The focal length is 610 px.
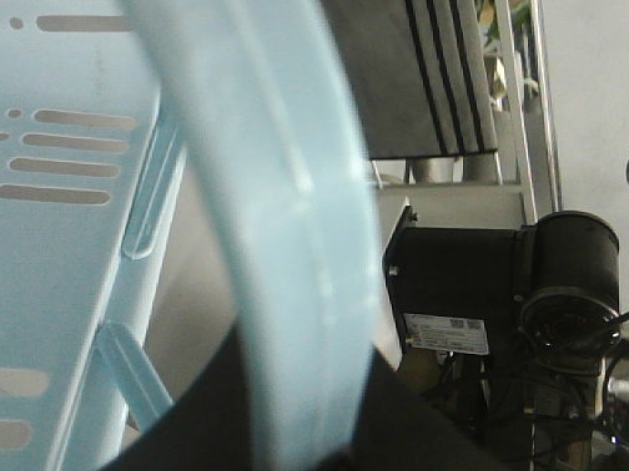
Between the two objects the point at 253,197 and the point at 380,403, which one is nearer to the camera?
the point at 253,197

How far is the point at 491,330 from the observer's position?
0.470m

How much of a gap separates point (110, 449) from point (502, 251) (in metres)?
0.432

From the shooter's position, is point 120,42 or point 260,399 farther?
point 120,42

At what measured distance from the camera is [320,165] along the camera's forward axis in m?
0.063

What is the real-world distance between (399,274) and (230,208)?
42.7 centimetres

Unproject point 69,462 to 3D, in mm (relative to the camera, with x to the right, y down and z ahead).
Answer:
(-76, 70, 194)

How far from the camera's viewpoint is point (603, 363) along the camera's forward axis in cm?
45.4

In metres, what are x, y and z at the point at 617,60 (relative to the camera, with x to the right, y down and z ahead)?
(0.439, -0.255, 0.895)

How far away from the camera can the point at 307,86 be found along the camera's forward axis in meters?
0.062

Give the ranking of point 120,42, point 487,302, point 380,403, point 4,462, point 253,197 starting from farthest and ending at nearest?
point 487,302 → point 120,42 → point 4,462 → point 380,403 → point 253,197

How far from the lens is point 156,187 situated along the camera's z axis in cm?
26.9

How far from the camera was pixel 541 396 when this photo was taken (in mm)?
538

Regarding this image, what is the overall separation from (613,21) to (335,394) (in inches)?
37.73

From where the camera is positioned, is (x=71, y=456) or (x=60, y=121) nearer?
(x=71, y=456)

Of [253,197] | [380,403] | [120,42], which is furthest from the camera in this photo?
[120,42]

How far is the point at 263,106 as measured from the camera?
0.061 m

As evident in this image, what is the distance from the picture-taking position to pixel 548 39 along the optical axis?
917 millimetres

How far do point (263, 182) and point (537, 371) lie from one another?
45.1 centimetres

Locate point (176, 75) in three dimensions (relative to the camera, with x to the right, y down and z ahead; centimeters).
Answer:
(-1.4, -1.7, 6.2)

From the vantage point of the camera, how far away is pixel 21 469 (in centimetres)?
18.8

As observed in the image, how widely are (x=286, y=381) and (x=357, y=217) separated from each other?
2.1cm

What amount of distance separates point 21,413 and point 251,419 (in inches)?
6.19
